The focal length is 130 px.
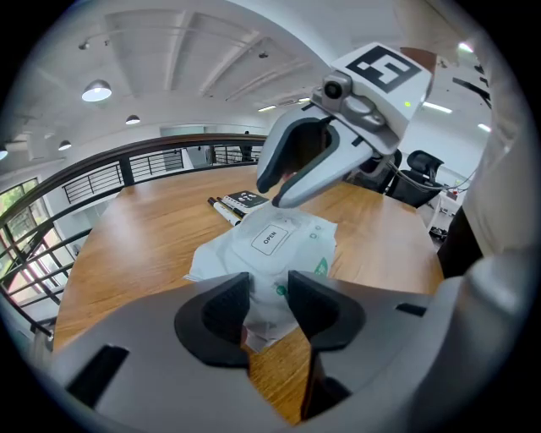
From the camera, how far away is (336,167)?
9.5 centimetres

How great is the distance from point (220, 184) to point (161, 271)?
38.2cm

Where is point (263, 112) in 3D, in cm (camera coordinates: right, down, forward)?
(-34.9, -595.9, 643.9)

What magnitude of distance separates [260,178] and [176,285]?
0.539ft

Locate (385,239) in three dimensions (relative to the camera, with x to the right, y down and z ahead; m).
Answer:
(0.245, 0.059, 0.209)

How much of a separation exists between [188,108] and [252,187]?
702.3cm

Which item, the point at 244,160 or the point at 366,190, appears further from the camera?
the point at 244,160

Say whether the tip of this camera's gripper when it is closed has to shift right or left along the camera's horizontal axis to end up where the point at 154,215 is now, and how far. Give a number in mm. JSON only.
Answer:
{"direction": "left", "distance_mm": 293}

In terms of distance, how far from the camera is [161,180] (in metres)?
0.53

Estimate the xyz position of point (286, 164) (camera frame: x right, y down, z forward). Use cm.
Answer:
(2.0, -5.5, 14.1)

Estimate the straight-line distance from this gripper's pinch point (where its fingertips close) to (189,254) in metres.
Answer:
0.14

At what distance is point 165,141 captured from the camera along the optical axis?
570 millimetres

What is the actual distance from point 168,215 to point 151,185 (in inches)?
15.32

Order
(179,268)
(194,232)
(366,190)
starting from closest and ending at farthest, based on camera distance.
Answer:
(179,268) → (194,232) → (366,190)

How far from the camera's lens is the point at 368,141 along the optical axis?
0.277 ft

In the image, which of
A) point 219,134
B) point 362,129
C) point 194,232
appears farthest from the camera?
point 219,134

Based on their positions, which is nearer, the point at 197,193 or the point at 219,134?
the point at 197,193

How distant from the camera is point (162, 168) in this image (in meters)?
4.65

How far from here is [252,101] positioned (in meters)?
5.38

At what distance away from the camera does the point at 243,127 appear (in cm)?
627.2

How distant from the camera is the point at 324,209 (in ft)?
1.06

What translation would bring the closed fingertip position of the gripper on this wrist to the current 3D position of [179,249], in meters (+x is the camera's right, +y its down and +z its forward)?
(-0.153, 0.007, 0.068)

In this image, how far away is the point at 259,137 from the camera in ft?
3.19

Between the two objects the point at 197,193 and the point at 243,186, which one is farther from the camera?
the point at 243,186

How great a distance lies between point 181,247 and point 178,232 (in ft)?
0.15

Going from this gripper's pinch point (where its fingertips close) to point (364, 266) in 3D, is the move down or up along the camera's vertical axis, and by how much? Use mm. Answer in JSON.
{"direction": "down", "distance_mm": 28}

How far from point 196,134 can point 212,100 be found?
675.2 centimetres
